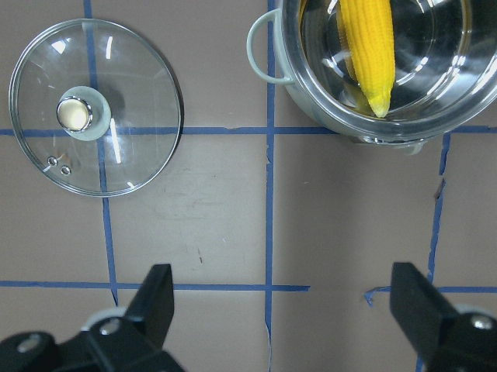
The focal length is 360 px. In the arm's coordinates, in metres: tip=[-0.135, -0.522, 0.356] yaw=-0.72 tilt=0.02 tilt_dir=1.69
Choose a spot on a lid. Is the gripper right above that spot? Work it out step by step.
Lid: pixel (95, 102)
Spot straight below the gripper: (272, 164)
Offset right in the image ≈ -0.220 m
Offset up in the image ≈ 0.086 m
Image right, in the arm's axes = (cos(yaw), sin(yaw)) = (cos(-0.72), sin(-0.72)) = (0.752, -0.659)
Image up, in the arm's axes = (-sin(yaw), cos(yaw)) = (0.659, 0.752)
Move = offset right × image right + offset up × image up = -0.220 × (0.752, -0.659) + 0.086 × (0.659, 0.752) = (-0.109, 0.210) m
New position = tip + move = (-0.135, -0.522) + (-0.109, 0.210) = (-0.244, -0.312) m
Distance to move = √((-0.109)² + 0.210²) = 0.237 m
Lined up (within 0.02 m)? 0.237 ≥ 0.02, so no
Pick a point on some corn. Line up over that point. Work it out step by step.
Corn: pixel (365, 19)
Spot straight below the gripper: (272, 164)
Offset right in the image ≈ 0.094 m
Offset up in the image ≈ 0.162 m
Image right, in the arm's axes = (cos(yaw), sin(yaw)) = (cos(-0.72), sin(-0.72)) = (0.752, -0.659)
Image up, in the arm's axes = (-sin(yaw), cos(yaw)) = (0.659, 0.752)
Move = offset right × image right + offset up × image up = 0.094 × (0.752, -0.659) + 0.162 × (0.659, 0.752) = (0.177, 0.060) m
New position = tip + move = (-0.135, -0.522) + (0.177, 0.060) = (0.042, -0.462) m
Distance to move = √(0.177² + 0.060²) = 0.187 m
Lined up already (within 0.02 m)? 0.187 ≥ 0.02, so no
